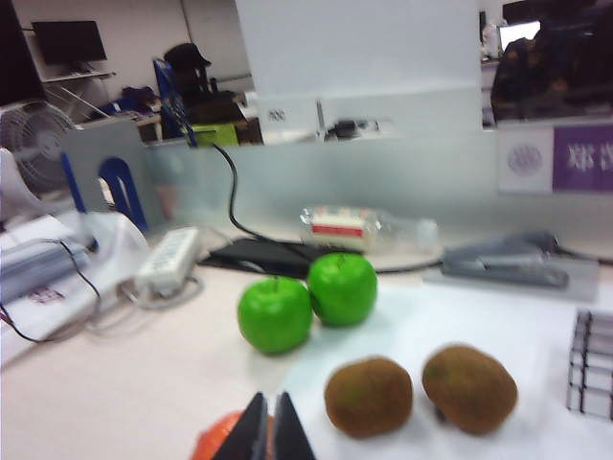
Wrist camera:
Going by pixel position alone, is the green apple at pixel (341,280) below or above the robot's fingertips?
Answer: Above.
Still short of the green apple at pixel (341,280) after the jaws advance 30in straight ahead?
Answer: No.
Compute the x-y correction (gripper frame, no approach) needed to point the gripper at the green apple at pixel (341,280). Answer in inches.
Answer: right by 1.3 and down by 8.0
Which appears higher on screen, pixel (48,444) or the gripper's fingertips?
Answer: The gripper's fingertips.
